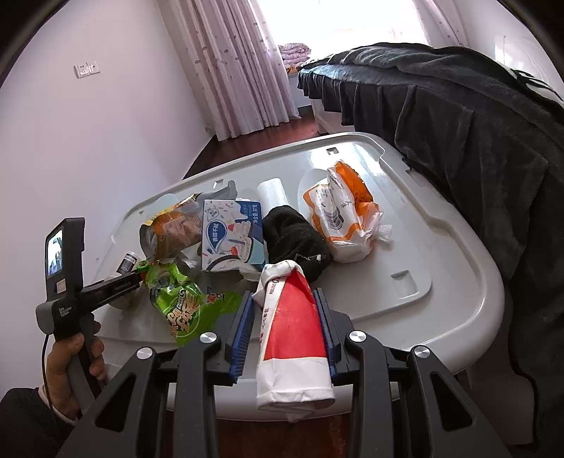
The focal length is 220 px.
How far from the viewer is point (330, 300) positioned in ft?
0.587

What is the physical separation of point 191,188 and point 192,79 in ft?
6.066

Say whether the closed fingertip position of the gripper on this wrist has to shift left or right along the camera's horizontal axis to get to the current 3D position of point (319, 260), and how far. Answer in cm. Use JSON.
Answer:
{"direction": "right", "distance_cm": 2.5}

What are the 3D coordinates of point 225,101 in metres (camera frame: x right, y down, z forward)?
(-0.539, -1.317, 1.630)

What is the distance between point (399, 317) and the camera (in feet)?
0.490

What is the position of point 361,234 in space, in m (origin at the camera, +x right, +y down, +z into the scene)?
(0.065, -0.008, 0.173)

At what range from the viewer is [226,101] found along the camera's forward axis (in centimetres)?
163.3

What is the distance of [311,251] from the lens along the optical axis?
169 mm

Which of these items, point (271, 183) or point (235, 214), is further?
point (271, 183)

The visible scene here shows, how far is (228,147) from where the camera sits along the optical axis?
5.850 feet

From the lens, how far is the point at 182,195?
426mm

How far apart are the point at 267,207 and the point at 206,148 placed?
5.784 ft

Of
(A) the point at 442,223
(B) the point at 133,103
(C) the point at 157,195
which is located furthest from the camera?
(B) the point at 133,103

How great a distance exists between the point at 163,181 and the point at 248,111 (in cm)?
115.1

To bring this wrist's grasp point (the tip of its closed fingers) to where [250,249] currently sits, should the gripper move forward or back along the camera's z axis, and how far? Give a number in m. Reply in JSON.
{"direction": "forward", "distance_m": 0.051}

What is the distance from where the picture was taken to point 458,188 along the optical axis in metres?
0.204

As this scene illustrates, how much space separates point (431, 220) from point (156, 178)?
1222mm

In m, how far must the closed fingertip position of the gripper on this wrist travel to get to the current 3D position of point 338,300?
0.067

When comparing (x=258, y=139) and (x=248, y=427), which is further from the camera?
(x=258, y=139)

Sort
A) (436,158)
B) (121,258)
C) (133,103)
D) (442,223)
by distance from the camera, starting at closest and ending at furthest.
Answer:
(442,223) → (436,158) → (121,258) → (133,103)

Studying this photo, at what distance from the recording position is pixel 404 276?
17.1 centimetres

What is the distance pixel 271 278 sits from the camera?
11.5cm

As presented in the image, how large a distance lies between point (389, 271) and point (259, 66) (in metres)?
2.013

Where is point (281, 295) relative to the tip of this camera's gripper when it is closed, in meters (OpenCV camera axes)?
(-0.002, -0.012, -0.026)

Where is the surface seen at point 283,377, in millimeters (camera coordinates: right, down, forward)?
(0, 47, 66)

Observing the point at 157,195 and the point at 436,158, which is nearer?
the point at 436,158

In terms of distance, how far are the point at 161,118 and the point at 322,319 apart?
1.521 m
